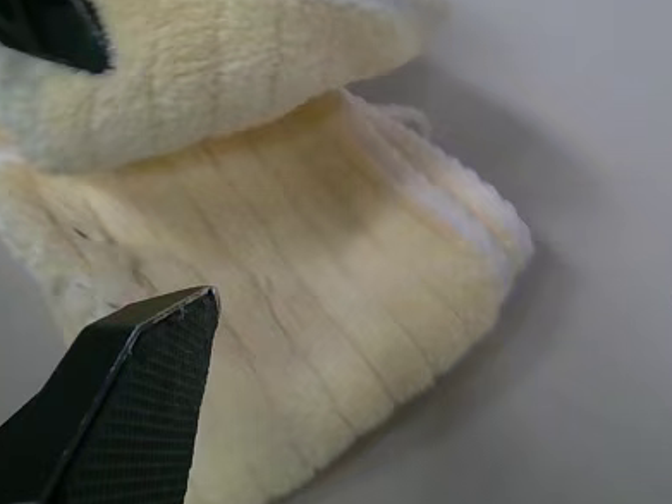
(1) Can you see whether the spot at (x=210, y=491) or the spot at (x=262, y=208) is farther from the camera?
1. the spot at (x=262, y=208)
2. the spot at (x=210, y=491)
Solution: 1
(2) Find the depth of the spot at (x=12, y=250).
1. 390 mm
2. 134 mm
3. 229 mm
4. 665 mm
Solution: 3
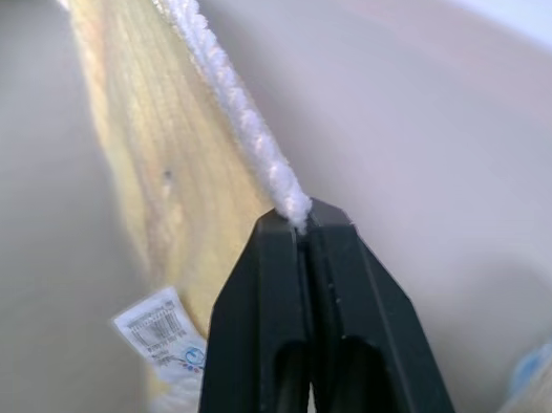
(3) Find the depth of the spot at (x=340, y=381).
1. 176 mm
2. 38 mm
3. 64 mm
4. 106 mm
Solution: 3
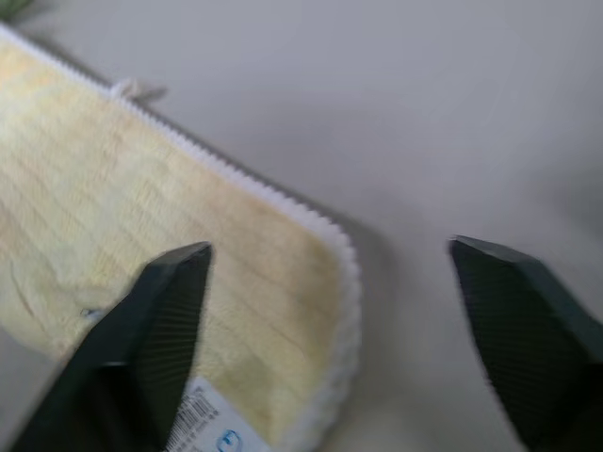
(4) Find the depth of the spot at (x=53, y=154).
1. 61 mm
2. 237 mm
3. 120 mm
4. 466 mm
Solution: 2
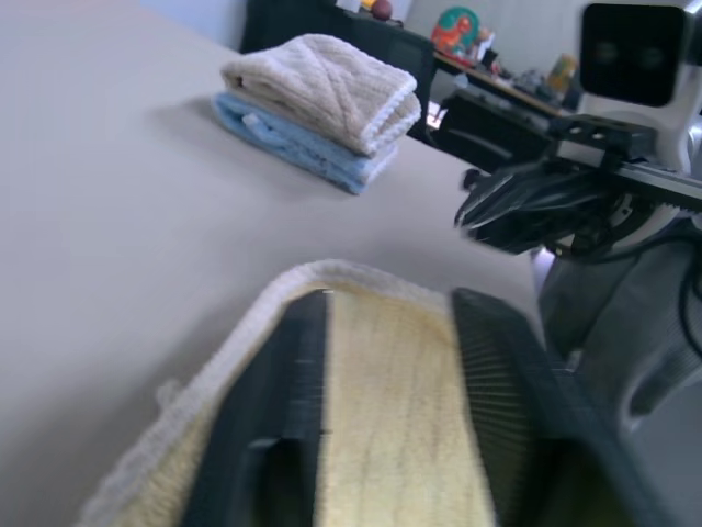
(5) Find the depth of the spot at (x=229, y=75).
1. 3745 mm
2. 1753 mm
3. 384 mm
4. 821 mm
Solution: 3
